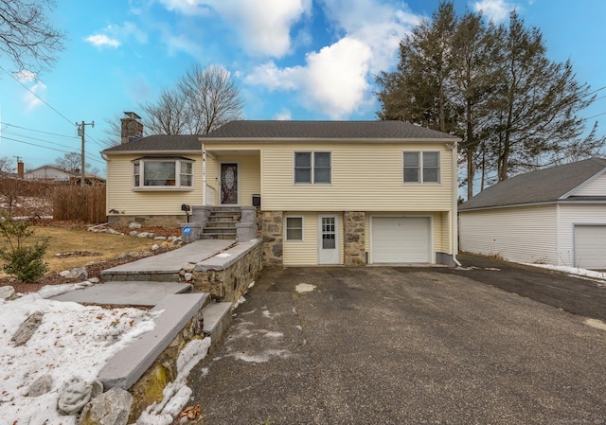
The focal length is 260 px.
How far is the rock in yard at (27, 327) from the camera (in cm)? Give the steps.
Endpoints: (41, 312), (15, 346)
Physical size: about 35.8 cm
Apparent size = sqrt((41 - 15)^2 + (346 - 312)^2) = 43 px
Distance from the camera = focal length * physical size / apparent size = 260 * 35.8 / 43 = 216.5 cm
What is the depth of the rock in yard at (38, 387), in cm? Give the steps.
Endpoints: (27, 394), (53, 379)
Physical size: about 19.3 cm
Apparent size = sqrt((53 - 27)^2 + (394 - 379)^2) = 30 px
Distance from the camera = focal length * physical size / apparent size = 260 * 19.3 / 30 = 167.3 cm
